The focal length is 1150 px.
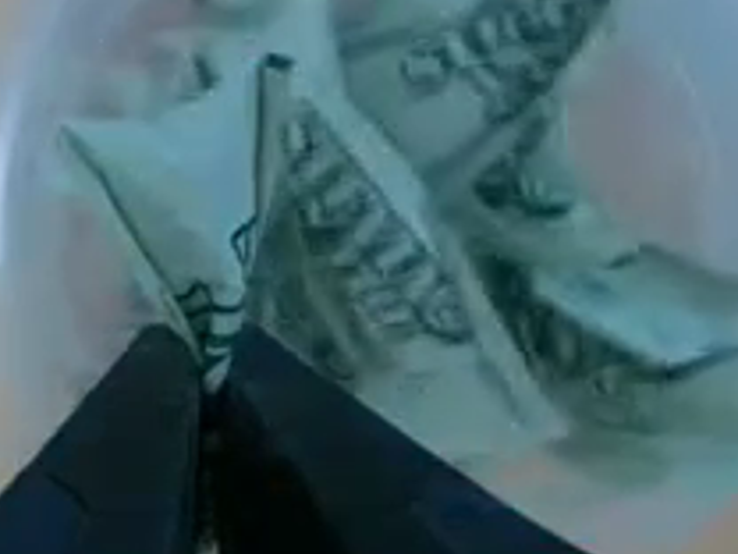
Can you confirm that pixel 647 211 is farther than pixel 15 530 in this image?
Yes

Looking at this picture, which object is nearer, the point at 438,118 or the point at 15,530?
the point at 15,530

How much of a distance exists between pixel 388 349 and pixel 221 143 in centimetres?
3.1

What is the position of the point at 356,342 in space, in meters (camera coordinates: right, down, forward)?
(-0.002, 0.007, 0.136)

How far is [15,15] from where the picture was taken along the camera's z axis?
0.650 feet

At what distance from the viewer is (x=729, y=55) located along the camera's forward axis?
6.01 inches

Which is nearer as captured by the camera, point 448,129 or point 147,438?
point 147,438

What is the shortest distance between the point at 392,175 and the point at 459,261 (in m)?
0.01

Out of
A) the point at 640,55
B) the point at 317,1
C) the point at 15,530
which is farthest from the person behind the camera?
the point at 640,55

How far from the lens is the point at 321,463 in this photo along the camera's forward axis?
0.257 ft

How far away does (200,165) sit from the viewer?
12.2 centimetres

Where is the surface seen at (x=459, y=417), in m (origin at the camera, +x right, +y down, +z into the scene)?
(0.010, 0.016, 0.140)

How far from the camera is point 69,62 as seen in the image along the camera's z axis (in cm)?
15.0

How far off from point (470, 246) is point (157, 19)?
0.05 meters

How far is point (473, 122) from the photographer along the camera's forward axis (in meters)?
0.14

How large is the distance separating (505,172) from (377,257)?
0.02 m

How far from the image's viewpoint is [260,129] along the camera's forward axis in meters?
0.13

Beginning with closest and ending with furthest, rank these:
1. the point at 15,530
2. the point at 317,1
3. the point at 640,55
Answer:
the point at 15,530, the point at 317,1, the point at 640,55

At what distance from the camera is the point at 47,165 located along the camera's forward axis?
149 mm

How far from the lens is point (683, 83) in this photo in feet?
0.52

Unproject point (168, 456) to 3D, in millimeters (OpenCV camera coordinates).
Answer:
(-14, 12, 77)
